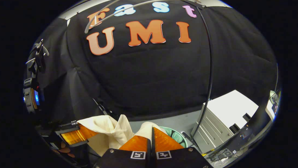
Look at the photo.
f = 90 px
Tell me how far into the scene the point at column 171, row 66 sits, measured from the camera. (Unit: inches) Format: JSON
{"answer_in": 35.1}
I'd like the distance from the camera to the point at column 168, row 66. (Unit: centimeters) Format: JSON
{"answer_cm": 88.7}
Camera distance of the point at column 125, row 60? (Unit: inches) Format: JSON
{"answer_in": 32.3}
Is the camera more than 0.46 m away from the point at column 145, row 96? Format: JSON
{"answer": true}
